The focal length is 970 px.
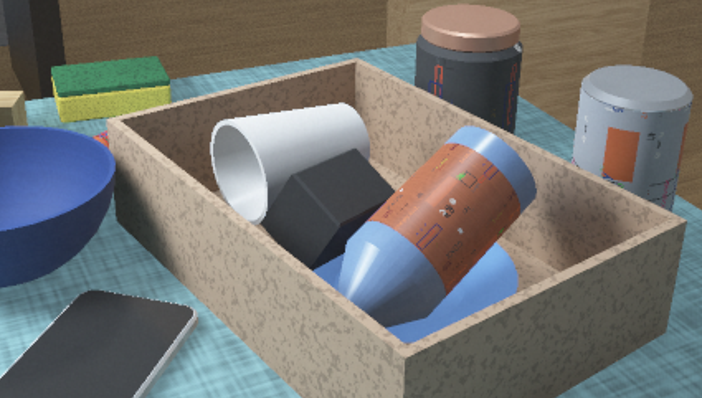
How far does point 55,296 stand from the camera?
23.11 inches

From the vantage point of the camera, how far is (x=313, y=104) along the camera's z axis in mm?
717

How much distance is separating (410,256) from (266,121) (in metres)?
0.141

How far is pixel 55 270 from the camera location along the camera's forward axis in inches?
23.53

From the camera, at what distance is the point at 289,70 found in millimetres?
911

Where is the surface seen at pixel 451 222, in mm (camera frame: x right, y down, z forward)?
(53, 12, 510)

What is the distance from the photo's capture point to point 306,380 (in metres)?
0.500

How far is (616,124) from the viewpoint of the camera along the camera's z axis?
55.7cm

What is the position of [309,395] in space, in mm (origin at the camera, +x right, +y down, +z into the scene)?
(-21, 99, 502)

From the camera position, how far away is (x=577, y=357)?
508mm

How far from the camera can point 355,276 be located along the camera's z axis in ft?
1.664

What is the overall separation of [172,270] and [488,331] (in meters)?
0.234

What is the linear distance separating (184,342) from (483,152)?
7.65 inches

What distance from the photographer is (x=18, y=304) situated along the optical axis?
1.901ft

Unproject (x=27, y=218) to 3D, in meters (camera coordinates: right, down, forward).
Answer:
(-0.211, 0.012, 0.651)
